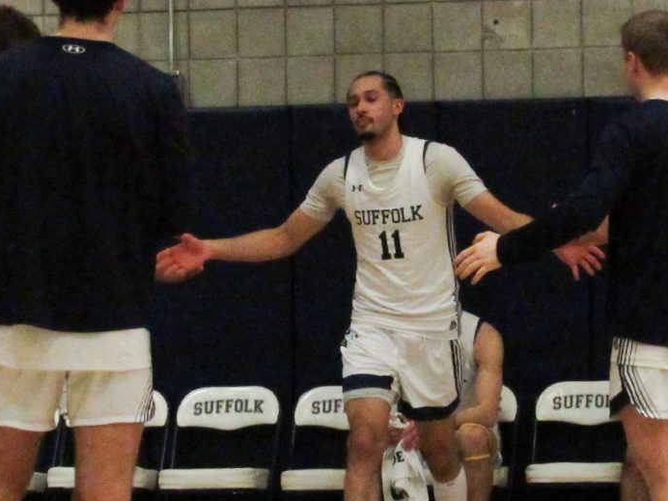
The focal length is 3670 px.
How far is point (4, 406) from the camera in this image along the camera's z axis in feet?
26.9

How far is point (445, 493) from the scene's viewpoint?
47.0 ft

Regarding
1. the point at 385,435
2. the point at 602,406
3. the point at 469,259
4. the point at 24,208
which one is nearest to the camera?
the point at 24,208

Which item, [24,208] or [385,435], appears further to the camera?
[385,435]

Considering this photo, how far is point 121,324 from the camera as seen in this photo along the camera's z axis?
812 cm

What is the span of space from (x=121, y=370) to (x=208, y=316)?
8888 millimetres

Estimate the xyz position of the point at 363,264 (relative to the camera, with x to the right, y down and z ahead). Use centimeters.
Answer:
(11, 5, 1393)

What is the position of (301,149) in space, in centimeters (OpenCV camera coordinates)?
(-15, -46, 1683)

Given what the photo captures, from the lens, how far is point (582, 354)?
16.6 metres

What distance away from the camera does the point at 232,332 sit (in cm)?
1701

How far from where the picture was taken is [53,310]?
26.4ft

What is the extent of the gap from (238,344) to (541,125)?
68.9 inches

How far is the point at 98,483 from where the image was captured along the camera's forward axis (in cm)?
814

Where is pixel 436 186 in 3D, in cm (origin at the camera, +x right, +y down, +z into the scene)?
(39, -24, 1385)

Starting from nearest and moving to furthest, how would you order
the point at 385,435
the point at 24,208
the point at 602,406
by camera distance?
the point at 24,208
the point at 385,435
the point at 602,406

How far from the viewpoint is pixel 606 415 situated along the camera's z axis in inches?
634

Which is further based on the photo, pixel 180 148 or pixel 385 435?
pixel 385 435

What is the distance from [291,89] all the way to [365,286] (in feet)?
11.7

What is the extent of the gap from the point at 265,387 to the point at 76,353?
345 inches

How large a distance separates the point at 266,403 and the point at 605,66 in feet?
7.37

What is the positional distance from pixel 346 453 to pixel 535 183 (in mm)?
1545

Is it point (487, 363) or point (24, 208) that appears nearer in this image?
point (24, 208)

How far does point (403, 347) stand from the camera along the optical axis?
1367 cm
